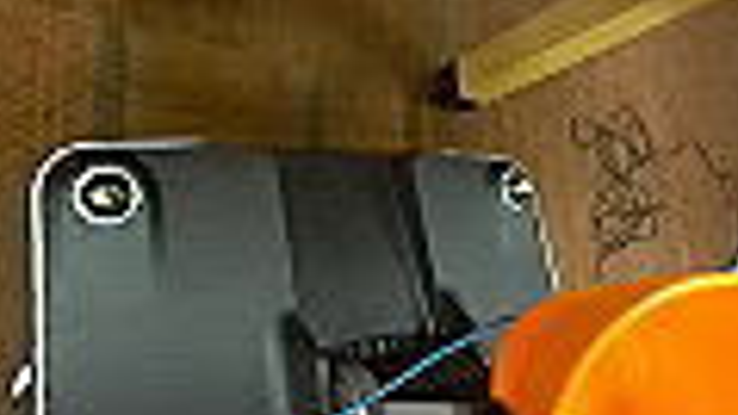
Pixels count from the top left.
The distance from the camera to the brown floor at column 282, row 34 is 97.5 centimeters.
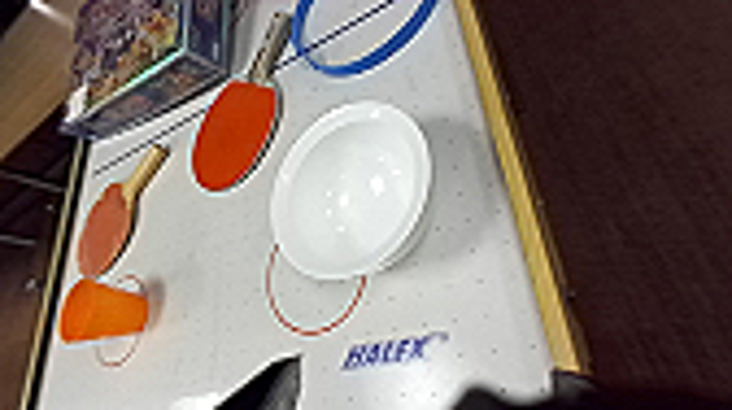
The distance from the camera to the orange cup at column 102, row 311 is 46.1 centimeters.
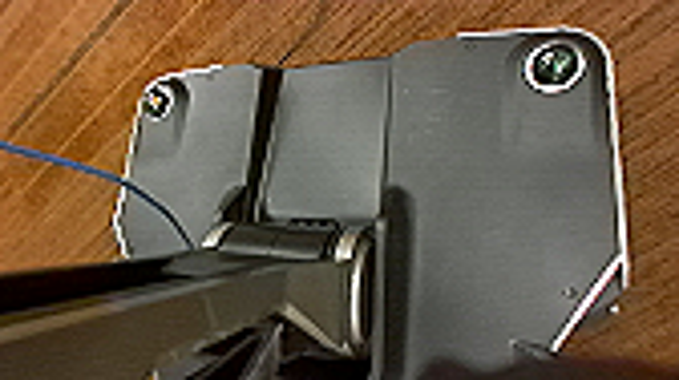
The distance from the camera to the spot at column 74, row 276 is 21.3 centimeters.
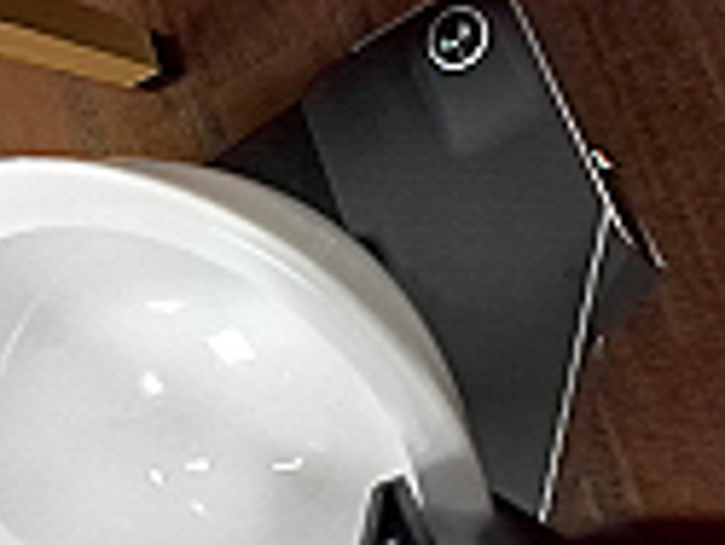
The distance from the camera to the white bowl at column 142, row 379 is 16.3 centimeters.
